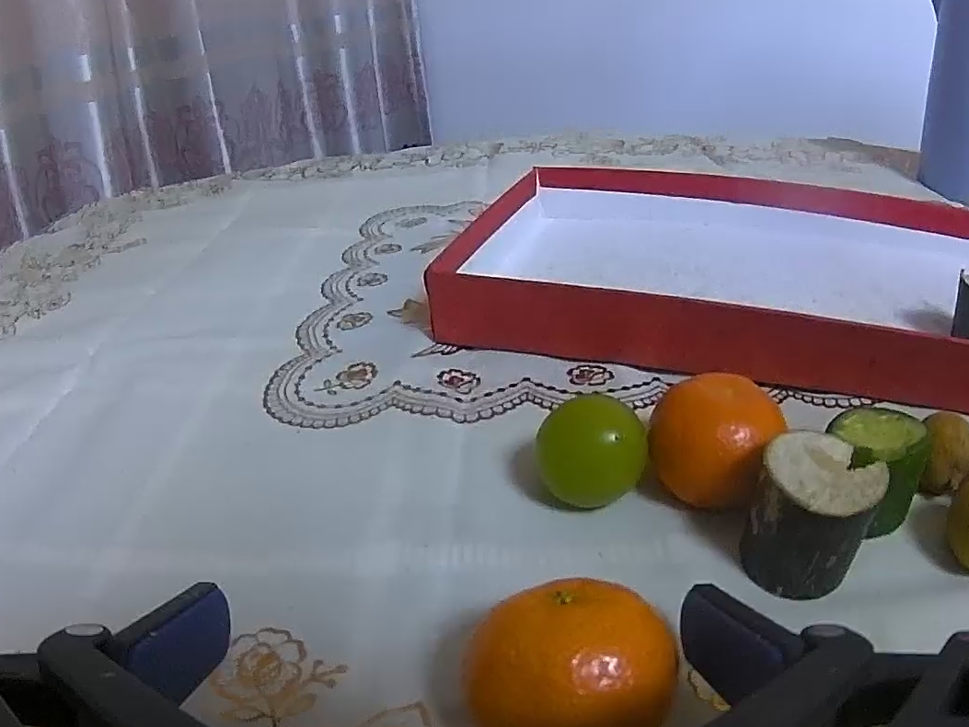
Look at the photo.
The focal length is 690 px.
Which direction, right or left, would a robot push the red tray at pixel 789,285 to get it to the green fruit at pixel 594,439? Left
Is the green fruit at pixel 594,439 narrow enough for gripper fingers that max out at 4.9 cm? Yes
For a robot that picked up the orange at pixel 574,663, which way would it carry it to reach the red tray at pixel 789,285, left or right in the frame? Right
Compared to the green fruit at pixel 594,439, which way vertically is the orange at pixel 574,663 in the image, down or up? Down
